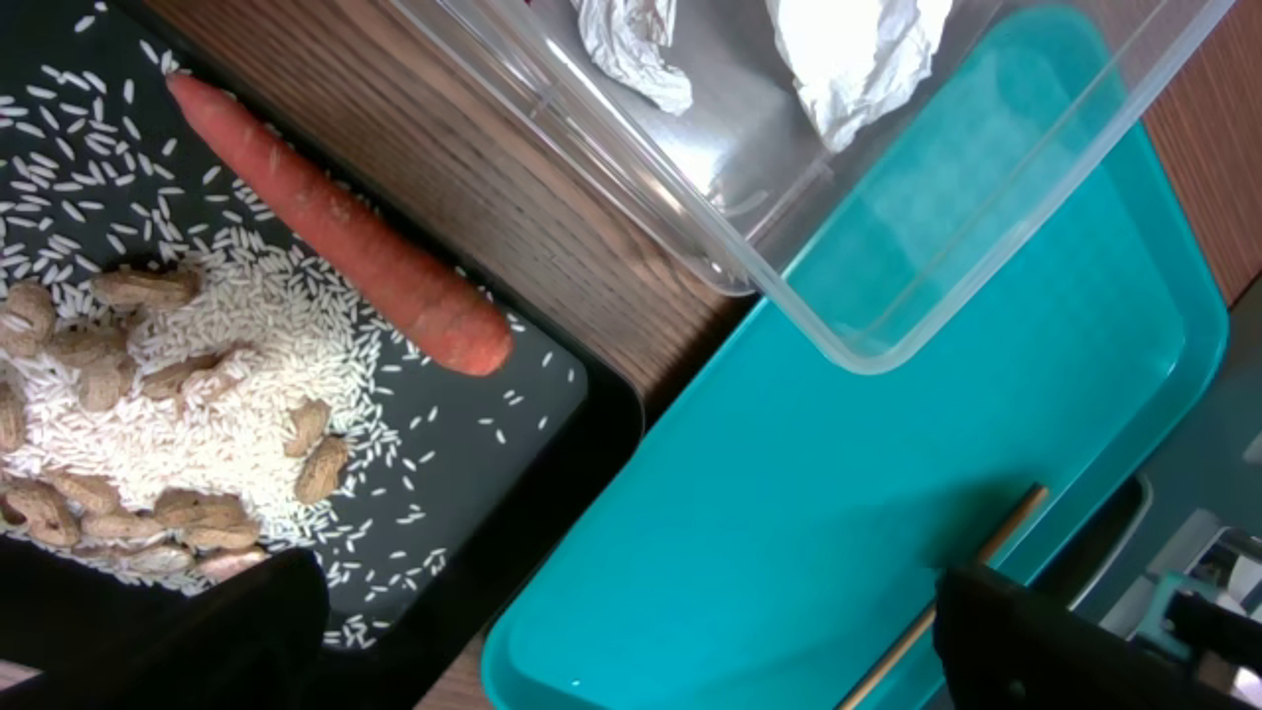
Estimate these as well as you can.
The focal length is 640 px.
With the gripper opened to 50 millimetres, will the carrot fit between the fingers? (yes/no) Yes.
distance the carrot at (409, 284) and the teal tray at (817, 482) 229 millimetres.
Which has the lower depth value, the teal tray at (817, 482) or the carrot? The carrot.
